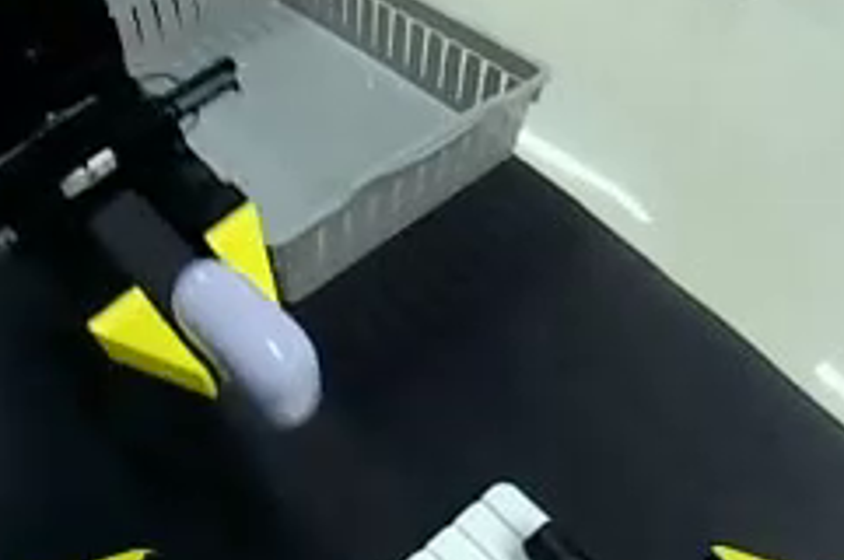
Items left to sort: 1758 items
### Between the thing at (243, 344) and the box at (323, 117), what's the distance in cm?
The thing at (243, 344) and the box at (323, 117) are 40.1 cm apart.

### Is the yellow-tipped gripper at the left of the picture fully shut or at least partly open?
It is partly open, with a gap between its yellow tips.

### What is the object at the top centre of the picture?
It is a grey plastic basket with slotted sides.

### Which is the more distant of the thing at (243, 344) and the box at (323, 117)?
Comparing the box at (323, 117) and the thing at (243, 344), the more distant object is the box.

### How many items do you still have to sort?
I still have 1758 items to sort.

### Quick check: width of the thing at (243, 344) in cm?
The physical width of the thing at (243, 344) comes out to 2.6 cm.

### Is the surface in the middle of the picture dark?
Yes, it's dark.

